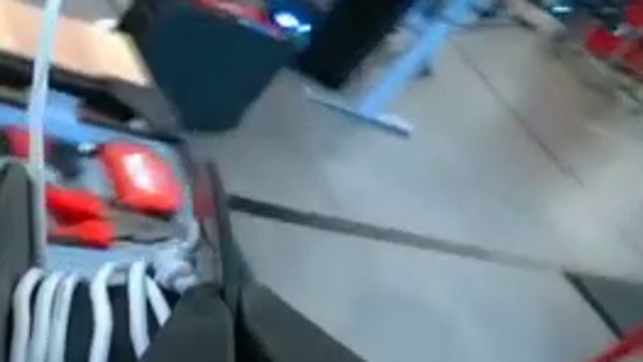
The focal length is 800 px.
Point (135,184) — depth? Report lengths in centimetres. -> 53.4 centimetres.
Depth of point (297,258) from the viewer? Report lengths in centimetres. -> 238.4 centimetres.
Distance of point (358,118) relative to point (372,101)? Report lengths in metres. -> 0.122 metres.
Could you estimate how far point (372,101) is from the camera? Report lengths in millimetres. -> 3652 millimetres.
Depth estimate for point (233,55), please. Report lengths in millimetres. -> 2343 millimetres.
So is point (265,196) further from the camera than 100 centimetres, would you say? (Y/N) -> Y.
